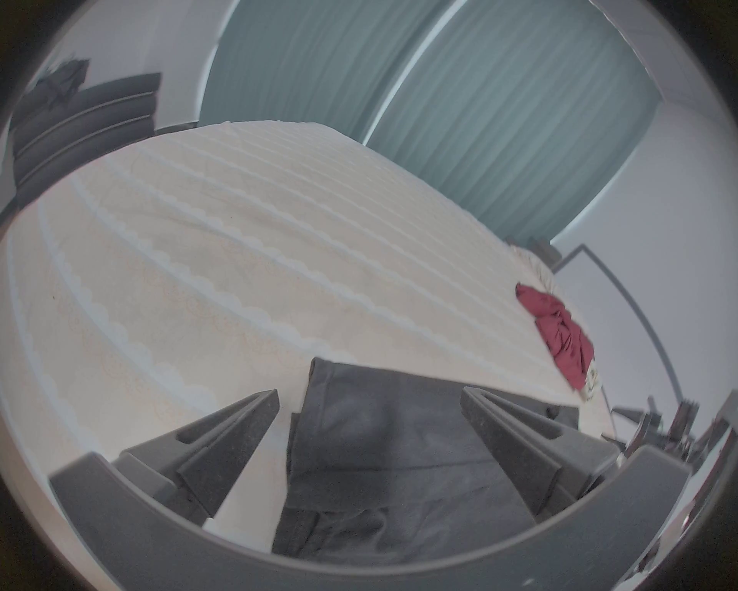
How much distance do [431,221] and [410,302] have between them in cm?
40.7

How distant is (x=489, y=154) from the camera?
3.564 feet

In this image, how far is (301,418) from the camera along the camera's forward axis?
0.397 feet

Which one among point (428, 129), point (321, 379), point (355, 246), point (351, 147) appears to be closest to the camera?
point (321, 379)

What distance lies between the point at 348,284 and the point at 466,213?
1.13 m

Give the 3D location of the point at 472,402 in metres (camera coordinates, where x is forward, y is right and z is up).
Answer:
(0.077, 0.047, -0.048)

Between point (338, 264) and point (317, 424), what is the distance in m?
0.17

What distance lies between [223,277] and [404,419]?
20.4 cm

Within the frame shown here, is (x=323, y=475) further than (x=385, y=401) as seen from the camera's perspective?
No

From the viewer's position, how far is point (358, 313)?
20.9 centimetres

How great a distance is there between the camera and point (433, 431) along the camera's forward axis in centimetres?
15.4

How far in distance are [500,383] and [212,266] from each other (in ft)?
1.29

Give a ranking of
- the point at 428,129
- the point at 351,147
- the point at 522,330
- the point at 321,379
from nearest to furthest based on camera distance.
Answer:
the point at 321,379, the point at 522,330, the point at 351,147, the point at 428,129

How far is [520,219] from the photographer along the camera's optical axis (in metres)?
1.36

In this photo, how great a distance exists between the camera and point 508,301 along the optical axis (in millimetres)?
491

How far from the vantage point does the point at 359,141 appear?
1208 millimetres

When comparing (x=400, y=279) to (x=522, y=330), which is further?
(x=522, y=330)

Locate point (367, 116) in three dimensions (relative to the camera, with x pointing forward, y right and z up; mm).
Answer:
(1075, -6, 1224)

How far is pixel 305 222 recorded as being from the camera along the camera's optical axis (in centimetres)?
26.3

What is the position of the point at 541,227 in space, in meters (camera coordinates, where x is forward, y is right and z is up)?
(1.347, 1.518, 0.597)

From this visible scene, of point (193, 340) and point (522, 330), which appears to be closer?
point (193, 340)

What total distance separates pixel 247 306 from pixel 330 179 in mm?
371

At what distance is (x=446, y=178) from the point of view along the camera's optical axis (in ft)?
4.21
